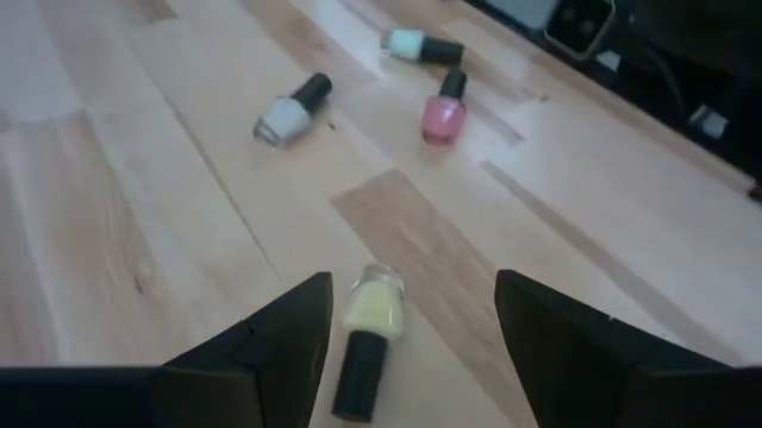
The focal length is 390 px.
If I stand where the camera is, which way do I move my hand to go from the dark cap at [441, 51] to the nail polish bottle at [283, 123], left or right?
left
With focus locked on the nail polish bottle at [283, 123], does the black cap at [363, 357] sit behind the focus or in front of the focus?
in front of the focus
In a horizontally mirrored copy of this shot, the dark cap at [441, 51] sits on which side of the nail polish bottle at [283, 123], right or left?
left
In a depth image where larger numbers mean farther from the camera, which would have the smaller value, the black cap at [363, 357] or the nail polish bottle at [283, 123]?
the black cap
